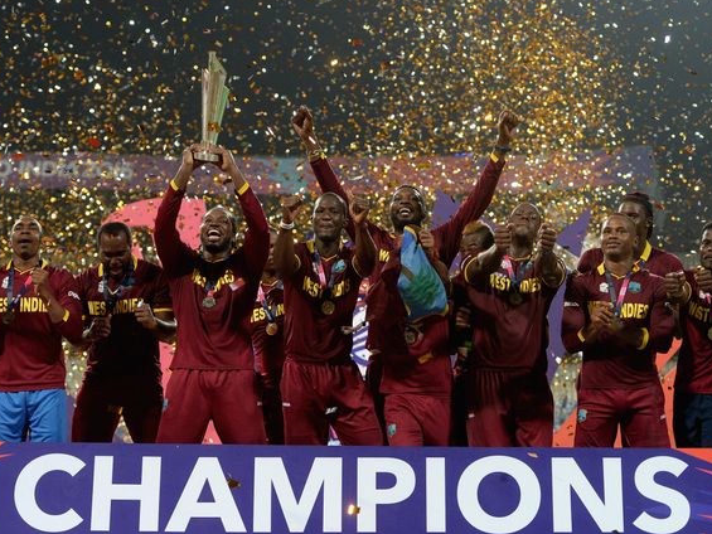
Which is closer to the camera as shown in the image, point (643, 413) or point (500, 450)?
point (500, 450)

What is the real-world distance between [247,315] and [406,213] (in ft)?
3.10

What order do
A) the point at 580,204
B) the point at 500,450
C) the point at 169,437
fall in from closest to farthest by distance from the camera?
the point at 500,450 → the point at 169,437 → the point at 580,204

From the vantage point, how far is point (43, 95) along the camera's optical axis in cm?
2653

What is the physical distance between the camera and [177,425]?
9.33 metres

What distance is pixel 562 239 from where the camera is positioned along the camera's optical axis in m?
23.7

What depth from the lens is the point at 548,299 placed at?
1014 centimetres

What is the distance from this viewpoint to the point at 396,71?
2635 centimetres

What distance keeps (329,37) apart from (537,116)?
3.02 metres

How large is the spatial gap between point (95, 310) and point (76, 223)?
16.1 meters

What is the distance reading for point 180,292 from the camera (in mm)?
9801

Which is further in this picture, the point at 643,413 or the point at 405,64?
the point at 405,64

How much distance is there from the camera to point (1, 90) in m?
26.5

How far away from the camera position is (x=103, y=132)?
27.6 m

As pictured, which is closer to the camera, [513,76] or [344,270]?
[344,270]

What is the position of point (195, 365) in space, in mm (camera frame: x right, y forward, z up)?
(-777, 9535, -481)

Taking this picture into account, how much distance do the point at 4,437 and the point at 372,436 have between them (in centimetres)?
196

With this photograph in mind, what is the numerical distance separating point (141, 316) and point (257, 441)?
2.90 feet

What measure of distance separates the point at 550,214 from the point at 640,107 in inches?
76.5

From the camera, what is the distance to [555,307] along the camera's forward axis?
19805 mm

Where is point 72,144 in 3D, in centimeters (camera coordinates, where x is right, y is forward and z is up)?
(-400, 2772, 173)

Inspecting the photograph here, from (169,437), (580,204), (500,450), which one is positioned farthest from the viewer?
(580,204)

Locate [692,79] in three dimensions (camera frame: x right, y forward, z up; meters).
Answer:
(4.49, 26.13, 2.49)
